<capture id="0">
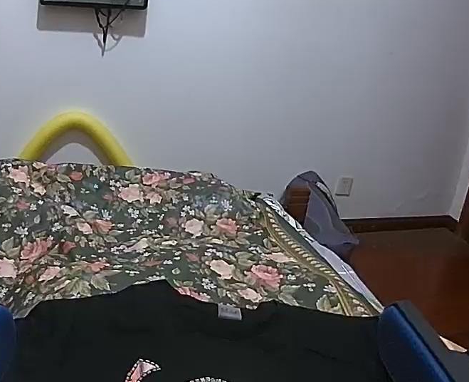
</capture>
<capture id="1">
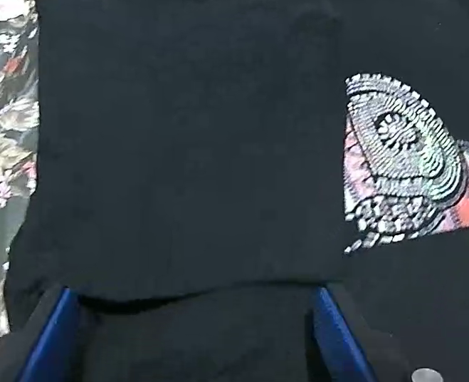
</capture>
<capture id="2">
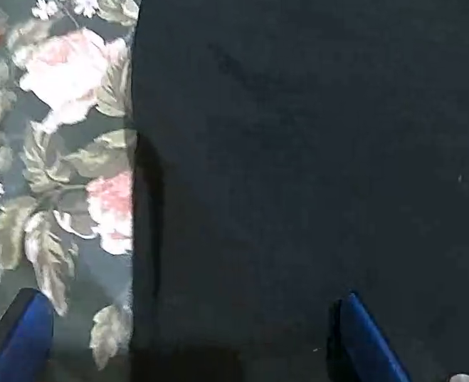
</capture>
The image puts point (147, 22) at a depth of 0.17 meters.
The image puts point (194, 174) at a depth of 0.14 meters.
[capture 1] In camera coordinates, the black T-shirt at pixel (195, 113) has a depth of 0.20 meters.
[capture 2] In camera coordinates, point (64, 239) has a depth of 0.12 meters.
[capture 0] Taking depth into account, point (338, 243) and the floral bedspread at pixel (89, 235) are 1.15 meters apart.
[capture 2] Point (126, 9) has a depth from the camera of 0.18 meters.
